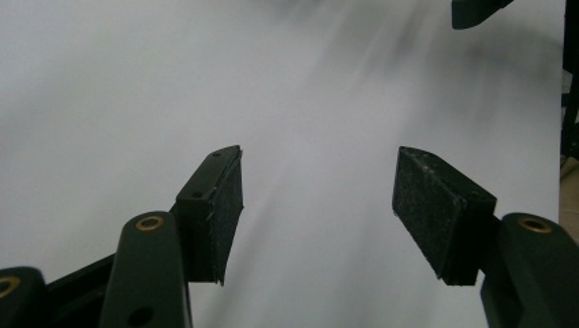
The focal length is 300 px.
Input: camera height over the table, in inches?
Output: ~6.6 inches
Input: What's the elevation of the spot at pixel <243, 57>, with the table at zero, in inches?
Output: ~0.0 inches
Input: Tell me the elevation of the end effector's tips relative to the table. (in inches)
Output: ~2.7 inches
